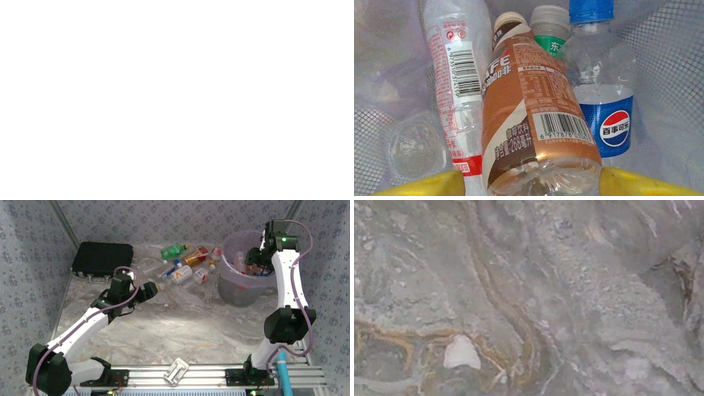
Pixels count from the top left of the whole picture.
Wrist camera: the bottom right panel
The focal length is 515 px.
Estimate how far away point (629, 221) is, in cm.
34.6
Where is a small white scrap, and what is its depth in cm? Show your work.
Pixel: (462, 352)
Edge pixels: (445, 351), (477, 352)
Size in pixels = sqrt((477 - 445)^2 + (352 - 351)^2) = 32 px
Actual size: about 1.8 cm
Distance from the camera = focal length * actual size / size in pixels = 515 * 1.8 / 32 = 29.0 cm
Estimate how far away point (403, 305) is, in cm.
25.3
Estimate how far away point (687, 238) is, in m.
0.369
